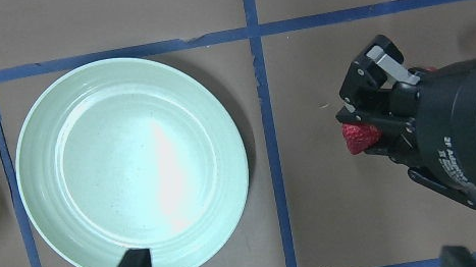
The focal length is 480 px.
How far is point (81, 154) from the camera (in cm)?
42.2
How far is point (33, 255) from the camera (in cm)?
45.0
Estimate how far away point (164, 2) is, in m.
0.400
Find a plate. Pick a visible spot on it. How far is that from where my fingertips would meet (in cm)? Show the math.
Where the fingertips would meet: at (295, 256), depth ≈ 15.9 cm
Plate: at (131, 155), depth ≈ 42.3 cm
Ahead = object depth − fingertip depth = 42.3 − 15.9 = 26.4 cm
Right of the fingertips ≈ -12.6 cm
Down from the fingertips ≈ -2.6 cm
Distance = √(ahead² + right² + down²) = √(26.4² + (-12.6)² + (-2.6)²) = 29.4 cm
